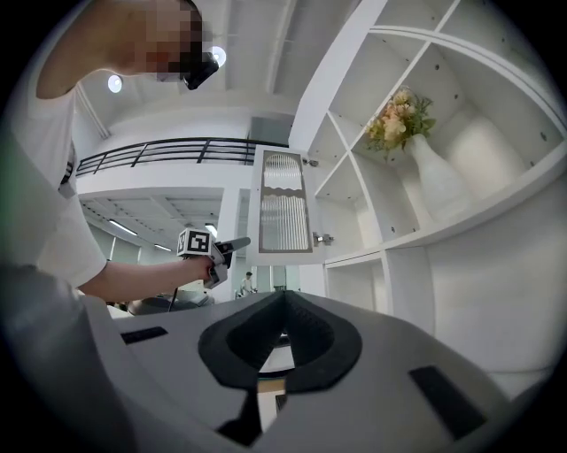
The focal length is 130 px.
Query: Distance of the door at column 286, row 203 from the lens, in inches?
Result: 22.6 inches
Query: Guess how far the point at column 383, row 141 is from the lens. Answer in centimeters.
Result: 26.7 centimeters
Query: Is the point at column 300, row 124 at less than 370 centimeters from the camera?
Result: yes
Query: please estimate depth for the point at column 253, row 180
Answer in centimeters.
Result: 58.4 centimeters
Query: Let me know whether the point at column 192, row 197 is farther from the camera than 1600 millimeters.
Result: yes
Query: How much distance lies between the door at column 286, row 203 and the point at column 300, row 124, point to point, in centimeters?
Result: 170.8 centimeters
